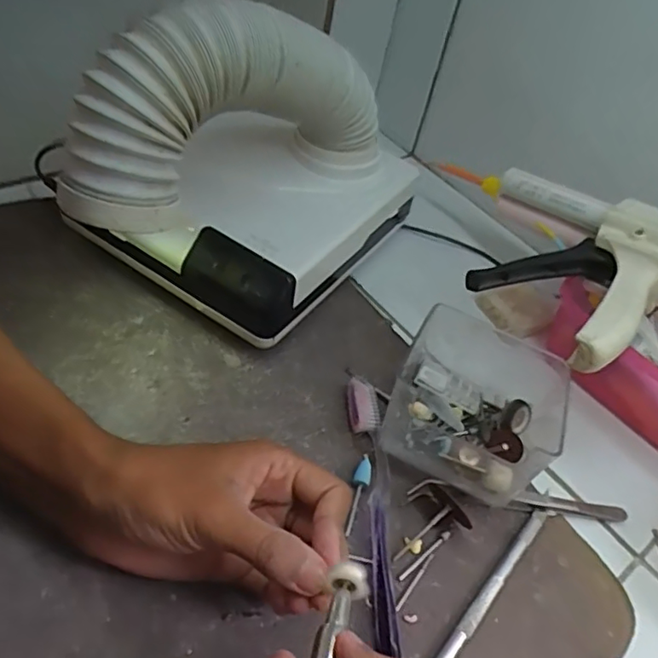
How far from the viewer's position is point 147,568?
0.925 ft

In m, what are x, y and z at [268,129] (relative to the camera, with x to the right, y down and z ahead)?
(-0.048, -0.157, 0.456)

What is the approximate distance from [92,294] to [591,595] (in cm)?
37.4

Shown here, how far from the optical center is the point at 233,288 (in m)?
0.380

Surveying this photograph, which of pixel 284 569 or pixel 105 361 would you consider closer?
pixel 284 569

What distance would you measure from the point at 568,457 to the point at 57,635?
0.310 m

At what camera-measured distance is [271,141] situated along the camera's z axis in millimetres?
448

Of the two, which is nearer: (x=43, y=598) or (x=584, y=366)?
(x=43, y=598)

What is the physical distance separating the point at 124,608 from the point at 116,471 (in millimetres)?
76

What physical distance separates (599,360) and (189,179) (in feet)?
0.972

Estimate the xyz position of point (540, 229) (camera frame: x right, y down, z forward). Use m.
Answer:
(0.164, -0.077, 0.445)

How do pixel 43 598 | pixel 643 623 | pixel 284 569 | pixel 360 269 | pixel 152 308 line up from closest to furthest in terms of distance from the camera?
pixel 284 569 < pixel 43 598 < pixel 643 623 < pixel 152 308 < pixel 360 269

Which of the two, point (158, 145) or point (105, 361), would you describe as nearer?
point (158, 145)

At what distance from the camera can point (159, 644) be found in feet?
0.911

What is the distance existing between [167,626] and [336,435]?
142 mm

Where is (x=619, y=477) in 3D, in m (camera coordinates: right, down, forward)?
(0.194, 0.100, 0.384)

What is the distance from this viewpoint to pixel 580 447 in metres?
0.389

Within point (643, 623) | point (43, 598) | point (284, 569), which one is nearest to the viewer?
point (284, 569)

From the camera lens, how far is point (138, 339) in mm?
394

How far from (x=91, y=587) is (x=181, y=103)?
0.249 meters

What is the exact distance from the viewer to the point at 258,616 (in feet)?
0.966

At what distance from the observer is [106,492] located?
0.260m

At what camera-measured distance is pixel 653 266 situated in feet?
1.207
